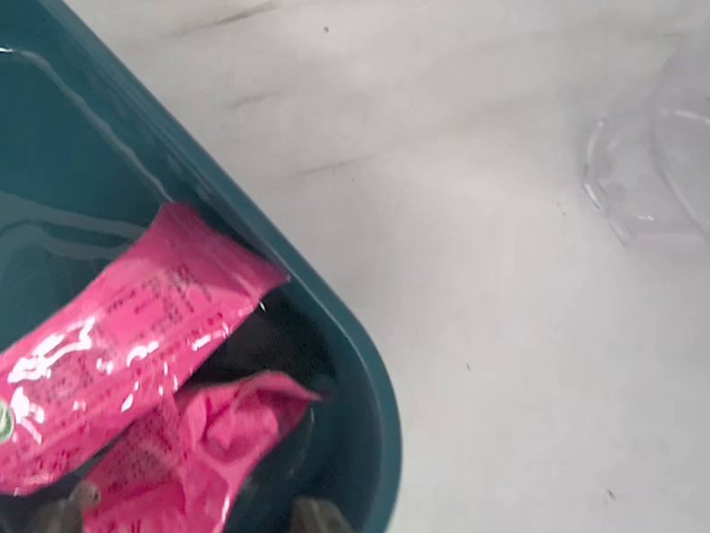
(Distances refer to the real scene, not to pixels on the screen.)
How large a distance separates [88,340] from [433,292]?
135mm

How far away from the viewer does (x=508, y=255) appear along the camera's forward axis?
260 mm

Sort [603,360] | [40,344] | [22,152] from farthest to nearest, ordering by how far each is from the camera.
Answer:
[603,360] → [22,152] → [40,344]

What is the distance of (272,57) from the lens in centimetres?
25.1

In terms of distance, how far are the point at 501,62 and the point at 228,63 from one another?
4.46 inches

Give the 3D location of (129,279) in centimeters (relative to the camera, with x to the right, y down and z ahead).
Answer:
(-7.0, 0.4, 17.8)

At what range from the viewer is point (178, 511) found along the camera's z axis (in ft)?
0.64

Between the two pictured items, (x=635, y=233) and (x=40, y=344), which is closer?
(x=40, y=344)

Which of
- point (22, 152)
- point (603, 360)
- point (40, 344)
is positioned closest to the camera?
point (40, 344)

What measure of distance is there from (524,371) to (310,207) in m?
0.10

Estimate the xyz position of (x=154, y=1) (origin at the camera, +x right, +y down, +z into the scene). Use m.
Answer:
(-0.088, -0.110, 0.246)

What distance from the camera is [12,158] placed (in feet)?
0.75

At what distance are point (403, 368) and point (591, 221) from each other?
0.298 feet

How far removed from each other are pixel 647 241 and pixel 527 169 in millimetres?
49

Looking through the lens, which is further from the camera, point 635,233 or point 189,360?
point 635,233

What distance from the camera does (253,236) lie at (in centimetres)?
18.6

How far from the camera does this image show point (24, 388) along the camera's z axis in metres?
0.17

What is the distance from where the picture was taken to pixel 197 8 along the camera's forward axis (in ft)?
0.81

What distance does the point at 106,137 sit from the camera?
23.6cm

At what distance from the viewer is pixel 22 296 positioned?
227 millimetres

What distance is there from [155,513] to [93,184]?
0.12 metres

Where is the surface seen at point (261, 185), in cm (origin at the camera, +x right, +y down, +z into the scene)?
(-4.0, -3.1, 24.7)

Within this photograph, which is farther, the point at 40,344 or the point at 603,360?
the point at 603,360
